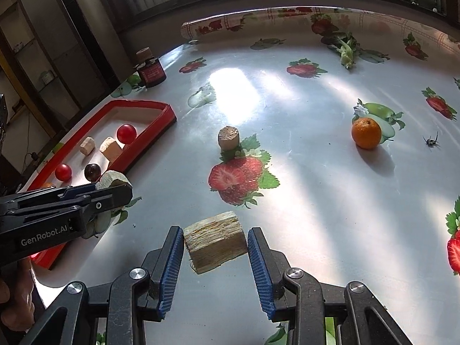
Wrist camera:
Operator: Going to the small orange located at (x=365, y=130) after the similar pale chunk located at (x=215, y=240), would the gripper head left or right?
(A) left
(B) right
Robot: B
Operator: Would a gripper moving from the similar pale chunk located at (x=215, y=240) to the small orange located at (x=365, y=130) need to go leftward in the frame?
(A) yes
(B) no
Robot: B
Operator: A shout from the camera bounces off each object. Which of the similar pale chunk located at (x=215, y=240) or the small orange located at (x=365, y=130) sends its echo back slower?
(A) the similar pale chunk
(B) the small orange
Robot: B
